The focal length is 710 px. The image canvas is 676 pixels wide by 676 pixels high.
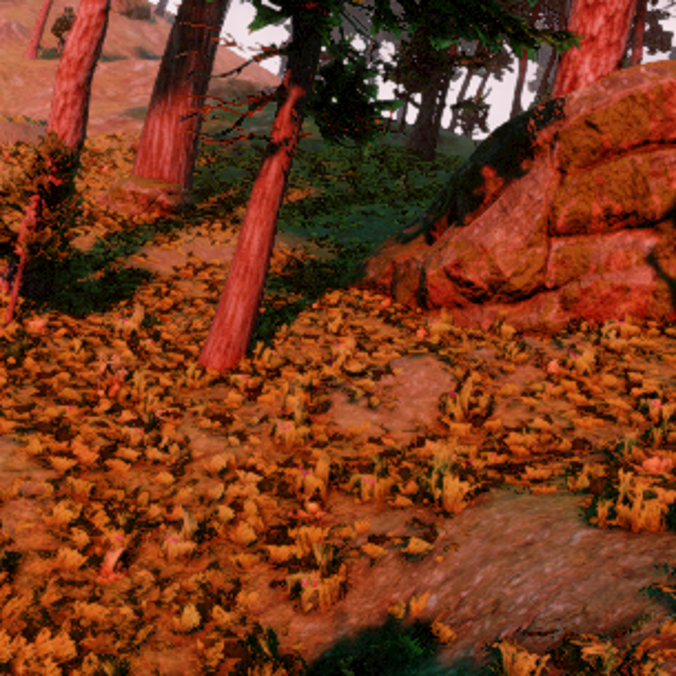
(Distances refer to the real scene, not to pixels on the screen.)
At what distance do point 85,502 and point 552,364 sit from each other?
20.7ft

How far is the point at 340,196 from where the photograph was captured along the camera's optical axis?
27692 millimetres

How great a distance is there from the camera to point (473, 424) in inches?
374

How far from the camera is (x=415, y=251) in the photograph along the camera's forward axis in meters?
16.1

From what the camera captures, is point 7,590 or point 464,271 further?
point 464,271

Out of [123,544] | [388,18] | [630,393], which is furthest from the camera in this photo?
[388,18]

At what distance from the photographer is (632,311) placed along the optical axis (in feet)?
42.0

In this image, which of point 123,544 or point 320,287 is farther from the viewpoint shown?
point 320,287

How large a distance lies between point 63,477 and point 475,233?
864 centimetres

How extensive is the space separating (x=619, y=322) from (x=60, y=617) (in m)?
9.23

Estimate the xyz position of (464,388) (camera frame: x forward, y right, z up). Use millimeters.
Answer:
(9600, 1734, -616)

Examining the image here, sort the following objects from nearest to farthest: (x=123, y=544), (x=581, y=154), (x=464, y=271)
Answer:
1. (x=123, y=544)
2. (x=581, y=154)
3. (x=464, y=271)

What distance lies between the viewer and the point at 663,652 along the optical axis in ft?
12.7

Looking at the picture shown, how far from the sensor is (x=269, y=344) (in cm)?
1375

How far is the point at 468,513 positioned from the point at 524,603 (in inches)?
58.8

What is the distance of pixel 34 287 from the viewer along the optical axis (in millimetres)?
16092

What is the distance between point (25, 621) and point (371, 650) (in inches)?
118

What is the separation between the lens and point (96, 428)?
31.2ft

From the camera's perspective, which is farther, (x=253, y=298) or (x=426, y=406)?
(x=253, y=298)

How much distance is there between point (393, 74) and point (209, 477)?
41.6m

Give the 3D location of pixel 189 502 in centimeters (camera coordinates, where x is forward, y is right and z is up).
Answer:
(817, -148, -162)

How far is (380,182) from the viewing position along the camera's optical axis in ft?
98.1

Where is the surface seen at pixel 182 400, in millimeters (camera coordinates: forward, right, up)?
(10939, -2147, -774)
